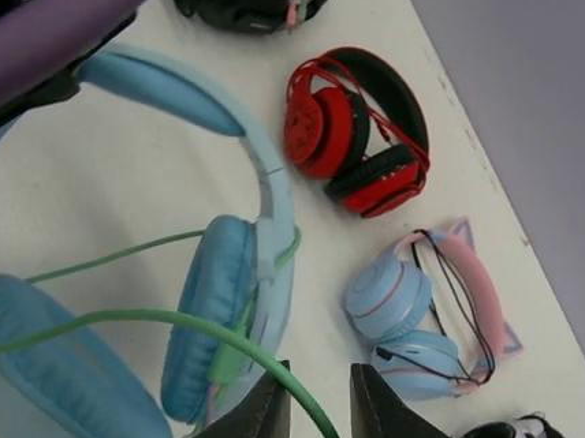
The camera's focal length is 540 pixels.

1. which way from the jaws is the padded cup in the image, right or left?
Left
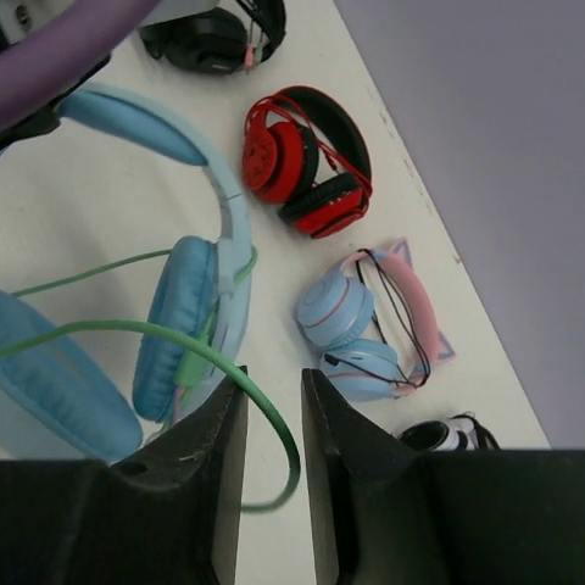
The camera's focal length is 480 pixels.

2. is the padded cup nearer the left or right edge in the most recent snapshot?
Left
